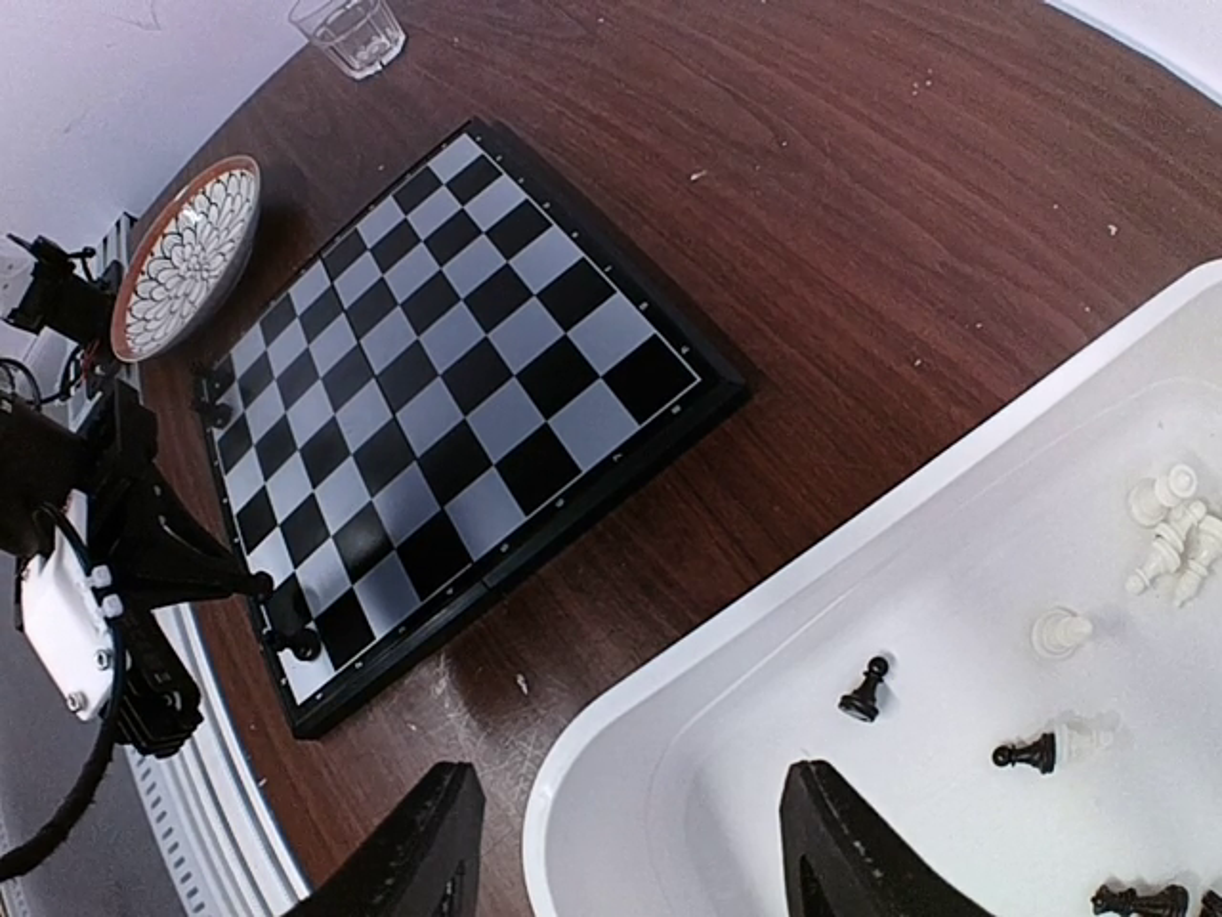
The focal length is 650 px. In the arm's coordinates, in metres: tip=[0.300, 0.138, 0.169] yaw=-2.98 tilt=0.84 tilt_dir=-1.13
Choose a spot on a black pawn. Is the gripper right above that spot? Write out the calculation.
Black pawn: pixel (860, 705)
Going straight down, the gripper lands at: (752, 738)
Offset right in the image ≈ 0.042 m
Offset up in the image ≈ 0.009 m
Image right, in the arm's axes = (cos(yaw), sin(yaw)) = (cos(-2.98), sin(-2.98)) = (-0.987, -0.161)
Image up, in the arm's axes = (-sin(yaw), cos(yaw)) = (0.161, -0.987)
Move = offset right * image right + offset up * image up = 0.042 * (-0.987, -0.161) + 0.009 * (0.161, -0.987) = (-0.040, -0.016) m
Target = tip + move = (0.300, 0.138) + (-0.040, -0.016) = (0.260, 0.122) m
Length of the move = sqrt((-0.040)^2 + (-0.016)^2) = 0.043 m
Lined up (within 0.02 m)? 0.043 >= 0.02, so no
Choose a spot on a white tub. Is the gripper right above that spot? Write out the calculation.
White tub: pixel (652, 816)
Going straight down, the gripper lands at: (752, 738)
Offset right in the image ≈ -0.036 m
Offset up in the image ≈ -0.029 m
Image right, in the arm's axes = (cos(yaw), sin(yaw)) = (cos(-2.98), sin(-2.98)) = (-0.987, -0.161)
Image up, in the arm's axes = (-sin(yaw), cos(yaw)) = (0.161, -0.987)
Move = offset right * image right + offset up * image up = -0.036 * (-0.987, -0.161) + (-0.029) * (0.161, -0.987) = (0.031, 0.034) m
Target = tip + move = (0.300, 0.138) + (0.031, 0.034) = (0.331, 0.172) m
Length of the move = sqrt(0.031^2 + 0.034^2) = 0.046 m
Lined up (within 0.02 m)? 0.046 >= 0.02, so no
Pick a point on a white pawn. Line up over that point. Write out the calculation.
White pawn: pixel (1058, 631)
Going straight down, the gripper lands at: (752, 738)
Offset right in the image ≈ 0.124 m
Offset up in the image ≈ 0.026 m
Image right, in the arm's axes = (cos(yaw), sin(yaw)) = (cos(-2.98), sin(-2.98)) = (-0.987, -0.161)
Image up, in the arm's axes = (-sin(yaw), cos(yaw)) = (0.161, -0.987)
Move = offset right * image right + offset up * image up = 0.124 * (-0.987, -0.161) + 0.026 * (0.161, -0.987) = (-0.118, -0.046) m
Target = tip + move = (0.300, 0.138) + (-0.118, -0.046) = (0.182, 0.092) m
Length of the move = sqrt((-0.118)^2 + (-0.046)^2) = 0.127 m
Lined up already (within 0.02 m)? 0.127 >= 0.02, so no
